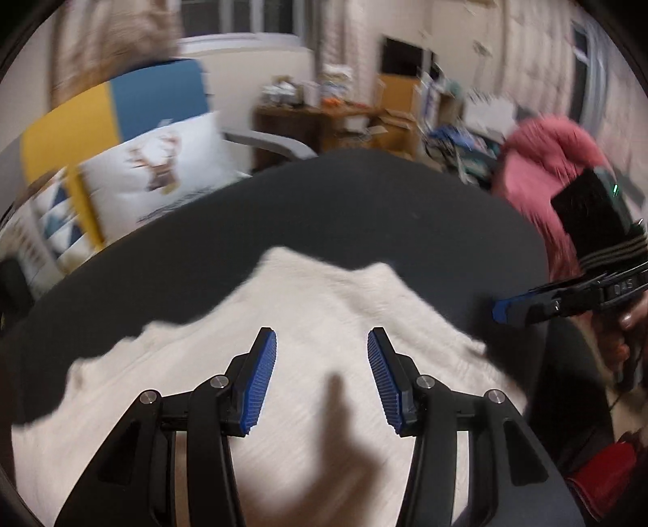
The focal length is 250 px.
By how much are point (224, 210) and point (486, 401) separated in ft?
1.27

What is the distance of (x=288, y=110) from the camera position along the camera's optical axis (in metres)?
0.98

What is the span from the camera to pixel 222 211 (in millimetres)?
359

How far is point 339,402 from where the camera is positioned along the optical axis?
0.513 feet

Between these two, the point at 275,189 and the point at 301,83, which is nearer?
the point at 275,189

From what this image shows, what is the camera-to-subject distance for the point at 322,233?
31.8cm

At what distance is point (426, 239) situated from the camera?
0.32 meters

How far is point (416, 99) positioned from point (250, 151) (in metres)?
1.40

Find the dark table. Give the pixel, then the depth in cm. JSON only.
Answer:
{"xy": [364, 194], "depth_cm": 39.8}

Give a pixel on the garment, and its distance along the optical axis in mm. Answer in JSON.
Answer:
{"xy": [307, 365], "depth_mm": 178}

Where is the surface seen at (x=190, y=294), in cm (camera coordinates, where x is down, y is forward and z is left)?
(2.5, 24.3, 13.7)

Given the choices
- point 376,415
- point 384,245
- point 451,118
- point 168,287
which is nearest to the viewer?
point 376,415

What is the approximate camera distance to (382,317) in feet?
0.69

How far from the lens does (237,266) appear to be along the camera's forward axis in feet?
0.90

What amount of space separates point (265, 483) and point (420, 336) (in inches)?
6.54

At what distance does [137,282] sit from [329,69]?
1.45m

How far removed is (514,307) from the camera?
0.454 feet

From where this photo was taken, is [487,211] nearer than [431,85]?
Yes

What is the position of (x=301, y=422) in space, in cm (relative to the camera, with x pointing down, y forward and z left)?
(10.1, 14.6, 1.2)
